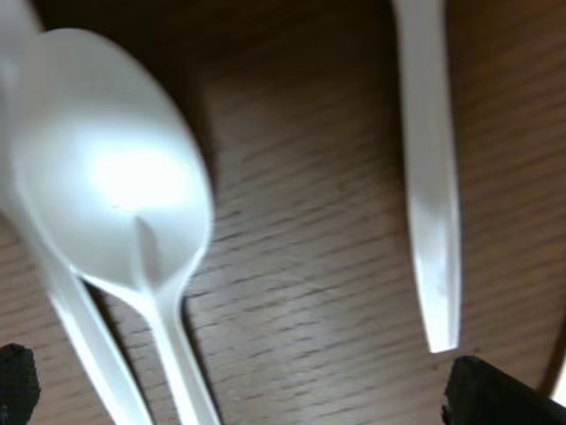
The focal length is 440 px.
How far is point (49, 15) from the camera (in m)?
0.086
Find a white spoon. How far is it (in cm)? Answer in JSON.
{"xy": [108, 162], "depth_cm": 9.2}
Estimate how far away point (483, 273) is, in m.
0.119
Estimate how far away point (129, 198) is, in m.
0.098
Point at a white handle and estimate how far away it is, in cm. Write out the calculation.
Position in the image: (430, 68)
Opposite edges: (405, 167), (454, 162)
Size in the image = sqrt((454 - 405)^2 + (167 - 162)^2) = 49 px
Real size: about 1.1 cm
Depth = focal length * real size / size in the image = 440 * 1.1 / 49 = 9.9 cm
